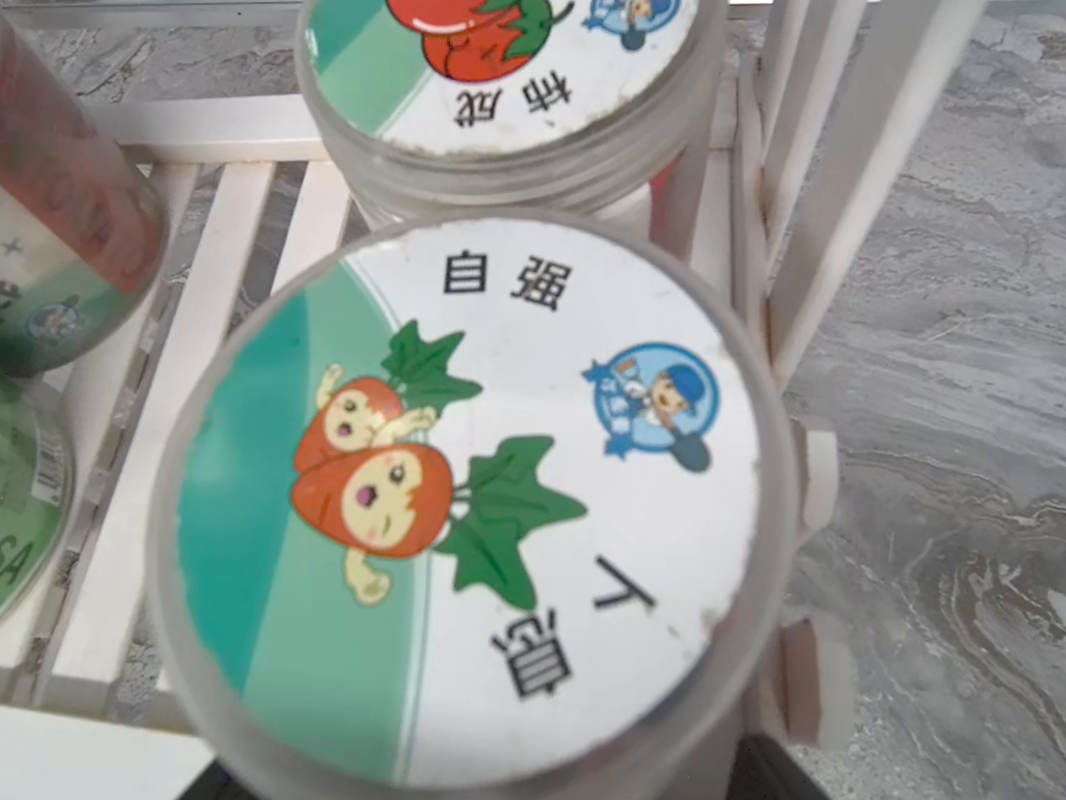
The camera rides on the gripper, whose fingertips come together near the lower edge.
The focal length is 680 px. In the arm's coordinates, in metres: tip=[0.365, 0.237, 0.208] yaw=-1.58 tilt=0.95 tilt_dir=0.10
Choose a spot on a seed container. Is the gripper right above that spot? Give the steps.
Seed container: at (472, 512)
Going straight down, the gripper lands at: (579, 776)
Gap right in the picture ≈ -0.002 m
Gap up in the picture ≈ 0.028 m
Picture right, in the arm's axes = (cos(yaw), sin(yaw)) = (cos(-1.58), sin(-1.58)) = (-0.009, -1.000)
Picture up, in the arm's axes = (-sin(yaw), cos(yaw)) = (1.000, -0.009)
Move = gap right * picture right + gap up * picture up = -0.002 * (-0.009, -1.000) + 0.028 * (1.000, -0.009) = (0.028, 0.002) m
New position = tip + move = (0.365, 0.237) + (0.028, 0.002) = (0.393, 0.239) m
Length of the move = sqrt(0.028^2 + 0.002^2) = 0.028 m
Lined up (within 0.02 m)? 0.028 >= 0.02, so no
